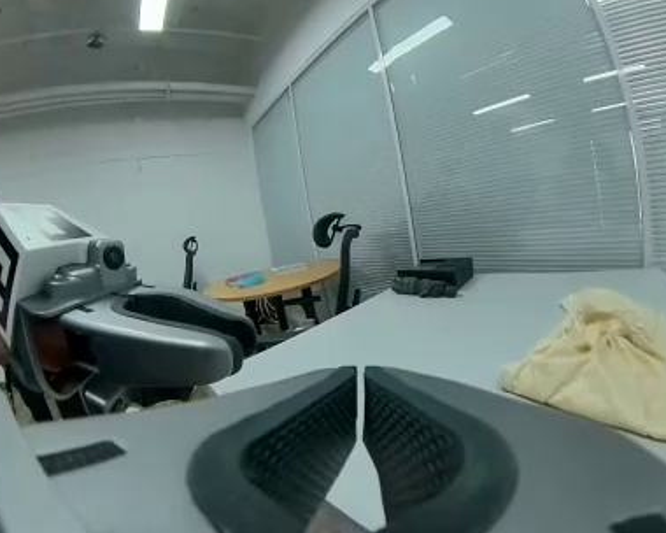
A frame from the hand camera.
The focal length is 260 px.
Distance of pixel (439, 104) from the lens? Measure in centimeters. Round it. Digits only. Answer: 103
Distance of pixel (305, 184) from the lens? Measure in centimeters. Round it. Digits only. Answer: 211
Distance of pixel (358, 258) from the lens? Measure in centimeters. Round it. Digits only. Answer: 179
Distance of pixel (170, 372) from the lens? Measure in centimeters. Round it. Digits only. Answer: 12
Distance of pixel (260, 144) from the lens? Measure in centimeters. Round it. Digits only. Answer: 267
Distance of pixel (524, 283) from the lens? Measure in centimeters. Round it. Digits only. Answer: 76
